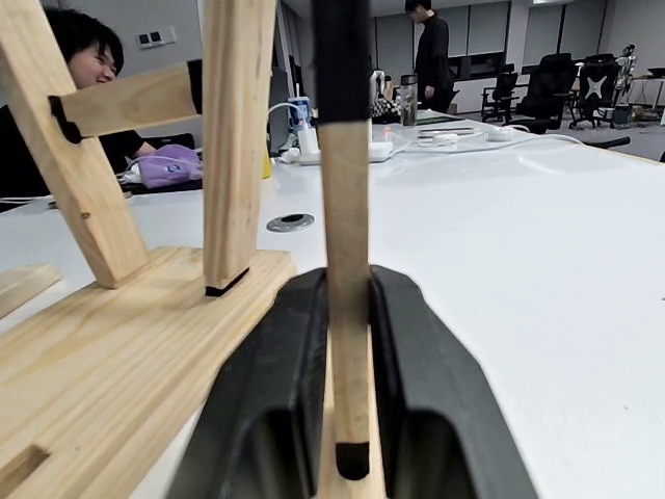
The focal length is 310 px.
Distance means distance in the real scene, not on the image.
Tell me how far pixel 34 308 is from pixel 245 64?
9.50 inches

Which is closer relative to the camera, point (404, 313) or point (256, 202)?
point (404, 313)

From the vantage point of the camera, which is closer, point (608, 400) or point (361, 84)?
point (361, 84)

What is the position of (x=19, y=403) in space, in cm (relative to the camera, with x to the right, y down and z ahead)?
(-13.2, 5.8, 12.8)

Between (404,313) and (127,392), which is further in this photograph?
(127,392)

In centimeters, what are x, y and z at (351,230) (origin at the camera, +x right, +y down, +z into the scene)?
(0.4, -0.9, 8.2)

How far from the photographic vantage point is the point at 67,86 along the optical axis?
19.6 centimetres

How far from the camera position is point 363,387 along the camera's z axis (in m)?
0.101

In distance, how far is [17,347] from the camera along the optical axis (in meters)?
0.168

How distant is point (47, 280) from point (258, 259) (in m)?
0.191

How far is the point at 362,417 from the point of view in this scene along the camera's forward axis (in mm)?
105

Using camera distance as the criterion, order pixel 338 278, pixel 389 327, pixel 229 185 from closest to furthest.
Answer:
pixel 389 327
pixel 338 278
pixel 229 185

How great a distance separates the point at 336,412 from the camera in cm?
10.5

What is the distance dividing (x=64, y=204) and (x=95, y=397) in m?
0.142

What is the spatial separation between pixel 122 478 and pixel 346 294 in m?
0.101

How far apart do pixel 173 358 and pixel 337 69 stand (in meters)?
0.137

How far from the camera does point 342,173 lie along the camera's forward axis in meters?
0.078

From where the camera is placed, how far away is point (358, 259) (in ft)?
0.276

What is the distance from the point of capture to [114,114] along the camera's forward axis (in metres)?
0.184

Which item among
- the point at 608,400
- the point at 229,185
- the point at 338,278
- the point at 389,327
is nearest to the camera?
the point at 389,327

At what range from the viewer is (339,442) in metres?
0.110

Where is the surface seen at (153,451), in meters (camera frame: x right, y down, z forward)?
(-0.068, 0.069, 0.117)

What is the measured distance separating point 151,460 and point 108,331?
87mm
